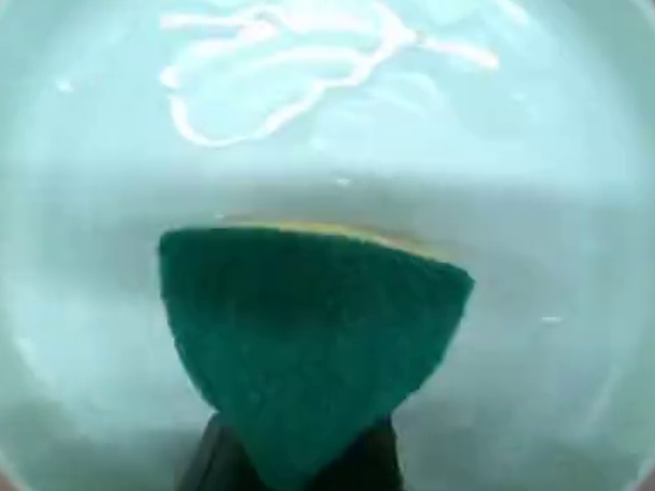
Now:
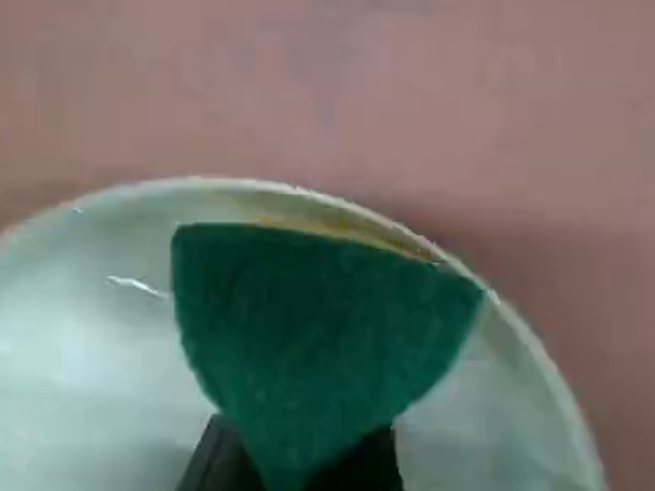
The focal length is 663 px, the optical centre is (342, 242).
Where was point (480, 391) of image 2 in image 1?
[579, 82]
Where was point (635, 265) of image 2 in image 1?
out of view
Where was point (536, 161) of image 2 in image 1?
out of view
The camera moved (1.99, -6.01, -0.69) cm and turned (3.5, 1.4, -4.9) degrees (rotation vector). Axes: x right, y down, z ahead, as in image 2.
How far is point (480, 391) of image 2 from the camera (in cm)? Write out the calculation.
In image 1: (579, 82)
Lens distortion: small
Without the rotation = (579, 82) rotated by (-3.5, -1.4, 4.9) degrees = (569, 145)
Disparity in y = 145 - 391 = -246 px
Pixels from centre = 145 - 242 = -97 px
Depth = (focal length × move down - pixels from centre × move ahead) / disparity = (663 × (-6.01) - (-97) × (-0.69)) / (-246) = (-3984.63 - 66.93) / (-246) = -4051.56 / (-246) = 16.5 cm
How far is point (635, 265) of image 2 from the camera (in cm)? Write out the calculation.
In image 1: out of view, so can't triangulate
Estimated depth ≈ 16.6 cm
